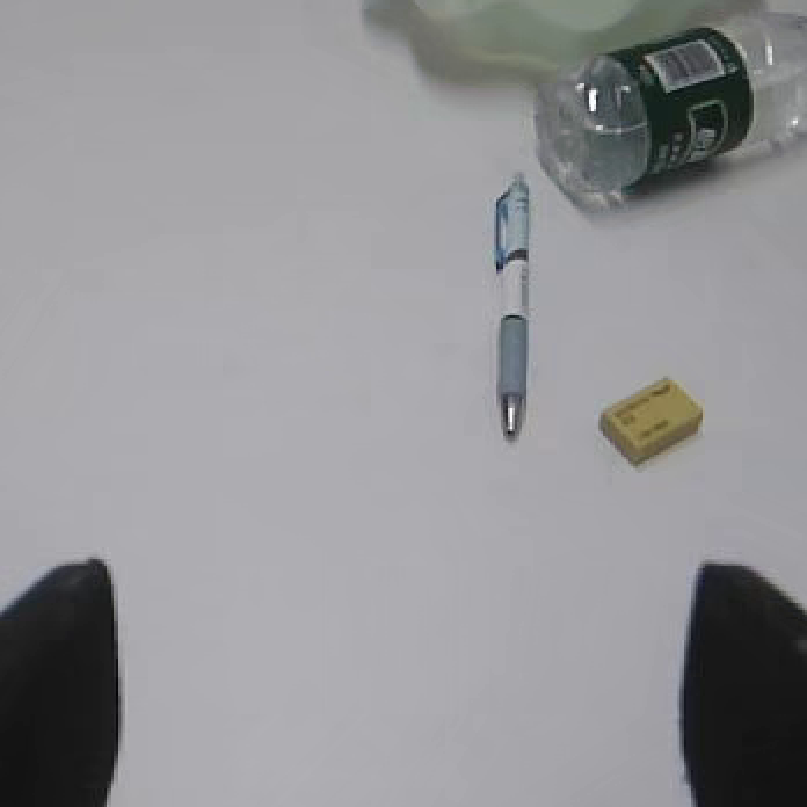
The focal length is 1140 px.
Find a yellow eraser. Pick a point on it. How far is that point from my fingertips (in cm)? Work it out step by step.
Where the fingertips would meet: pixel (392, 635), depth ≈ 12.0 cm
Yellow eraser: pixel (657, 416), depth ≈ 42.0 cm
Ahead = object depth - fingertip depth = 42.0 - 12.0 = 30.0 cm
Right of the fingertips ≈ 10.3 cm
Down from the fingertips ≈ -0.2 cm
Distance = sqrt(ahead^2 + right^2 + down^2) = sqrt(30.0^2 + 10.3^2 + (-0.2)^2) = 31.7 cm
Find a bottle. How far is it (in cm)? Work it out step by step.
Position in the image: (657, 107)
Edge pixels: (694, 31), (735, 147)
Span in the image = sqrt((735 - 694)^2 + (147 - 31)^2) = 123 px
Real span ≈ 5.4 cm
Depth = focal length * real span / span in the image = 1140 * 5.4 / 123 = 50.0 cm
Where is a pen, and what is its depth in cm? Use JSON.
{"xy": [513, 212], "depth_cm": 50.2}
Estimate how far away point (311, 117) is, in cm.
56.3
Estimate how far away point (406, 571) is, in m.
0.389
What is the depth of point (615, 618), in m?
0.377
